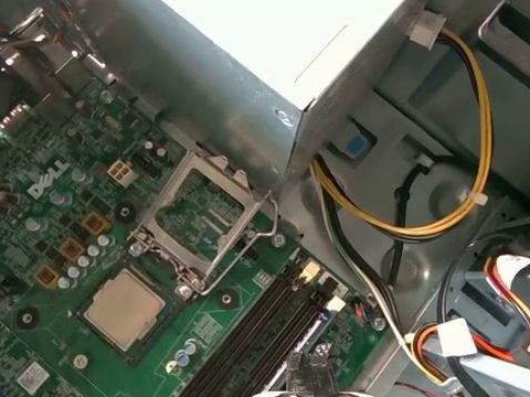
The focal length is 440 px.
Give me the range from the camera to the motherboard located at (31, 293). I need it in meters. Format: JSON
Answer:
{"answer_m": 0.234}
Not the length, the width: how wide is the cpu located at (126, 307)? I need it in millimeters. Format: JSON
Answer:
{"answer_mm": 34}
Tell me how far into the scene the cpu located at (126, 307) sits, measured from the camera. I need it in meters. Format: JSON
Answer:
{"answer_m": 0.230}
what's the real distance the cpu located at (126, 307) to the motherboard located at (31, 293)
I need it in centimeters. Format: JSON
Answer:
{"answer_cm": 5.4}
